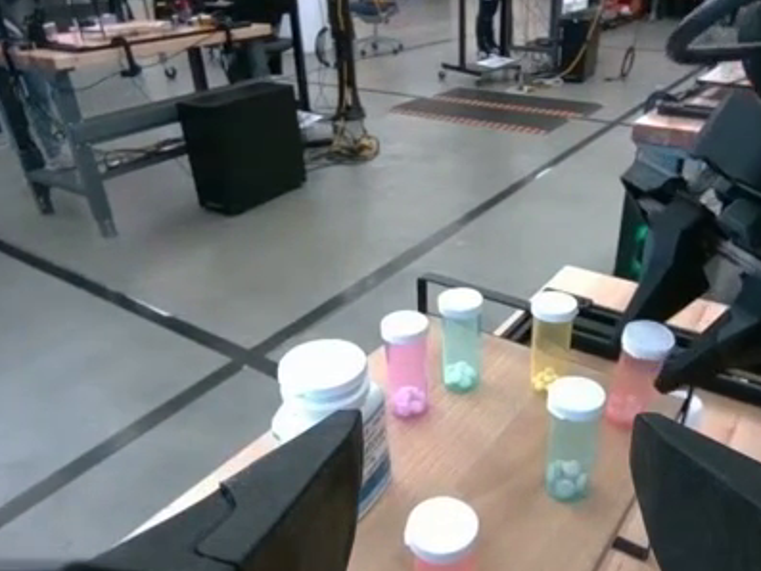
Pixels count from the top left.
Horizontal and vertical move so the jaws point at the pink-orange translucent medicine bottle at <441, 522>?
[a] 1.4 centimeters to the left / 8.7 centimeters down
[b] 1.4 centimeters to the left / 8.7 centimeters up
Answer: [a]
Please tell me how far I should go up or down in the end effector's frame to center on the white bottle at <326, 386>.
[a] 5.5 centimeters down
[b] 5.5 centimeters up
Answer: [a]
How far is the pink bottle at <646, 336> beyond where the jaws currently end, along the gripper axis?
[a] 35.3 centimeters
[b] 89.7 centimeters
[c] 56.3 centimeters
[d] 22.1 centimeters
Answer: [d]
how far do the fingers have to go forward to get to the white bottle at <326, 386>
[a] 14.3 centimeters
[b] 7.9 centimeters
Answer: [a]
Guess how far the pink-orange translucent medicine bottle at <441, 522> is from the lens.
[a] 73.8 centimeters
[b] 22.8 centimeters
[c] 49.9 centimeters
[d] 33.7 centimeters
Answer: [b]
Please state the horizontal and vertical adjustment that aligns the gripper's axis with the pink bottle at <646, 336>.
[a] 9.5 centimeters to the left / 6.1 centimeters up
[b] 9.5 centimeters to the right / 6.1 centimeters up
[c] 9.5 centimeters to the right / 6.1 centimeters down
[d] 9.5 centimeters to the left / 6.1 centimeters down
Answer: [c]
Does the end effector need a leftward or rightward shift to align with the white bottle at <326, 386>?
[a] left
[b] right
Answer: [a]
